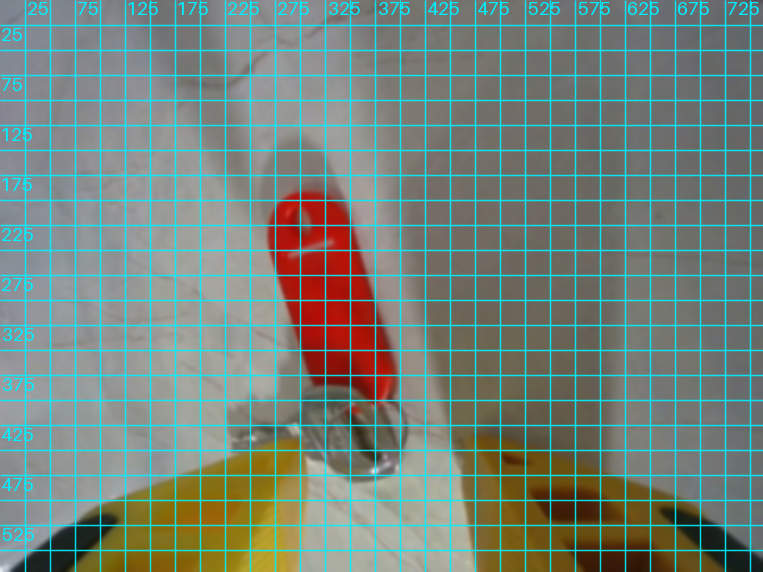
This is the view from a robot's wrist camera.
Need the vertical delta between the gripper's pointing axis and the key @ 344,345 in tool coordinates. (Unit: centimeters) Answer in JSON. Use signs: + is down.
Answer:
{"down_cm": -1.8}
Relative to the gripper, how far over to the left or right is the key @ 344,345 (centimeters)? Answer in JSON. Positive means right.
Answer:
{"right_cm": -0.8}
